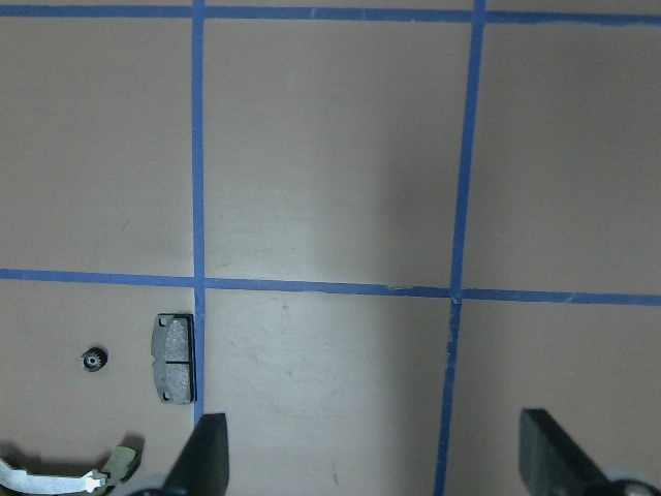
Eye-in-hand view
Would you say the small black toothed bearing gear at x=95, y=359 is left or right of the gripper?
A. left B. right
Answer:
A
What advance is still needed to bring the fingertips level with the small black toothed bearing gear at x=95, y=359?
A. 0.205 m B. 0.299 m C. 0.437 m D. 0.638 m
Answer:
B
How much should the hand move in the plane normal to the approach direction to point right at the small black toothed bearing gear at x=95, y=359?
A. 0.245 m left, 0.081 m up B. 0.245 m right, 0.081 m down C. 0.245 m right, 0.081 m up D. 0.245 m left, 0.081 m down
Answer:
D
